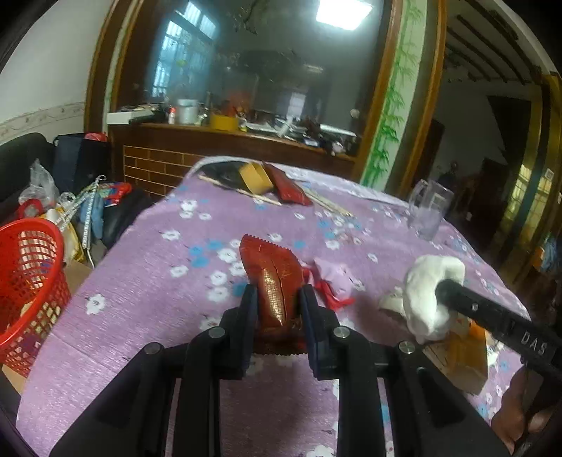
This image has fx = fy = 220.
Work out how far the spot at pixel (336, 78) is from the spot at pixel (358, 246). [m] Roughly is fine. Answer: 0.85
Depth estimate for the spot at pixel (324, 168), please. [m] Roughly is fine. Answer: 0.82
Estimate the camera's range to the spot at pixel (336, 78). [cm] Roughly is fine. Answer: 77
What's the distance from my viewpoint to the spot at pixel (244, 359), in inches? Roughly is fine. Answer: 3
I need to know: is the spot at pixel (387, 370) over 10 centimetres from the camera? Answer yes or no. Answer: No
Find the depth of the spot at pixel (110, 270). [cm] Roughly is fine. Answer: 18
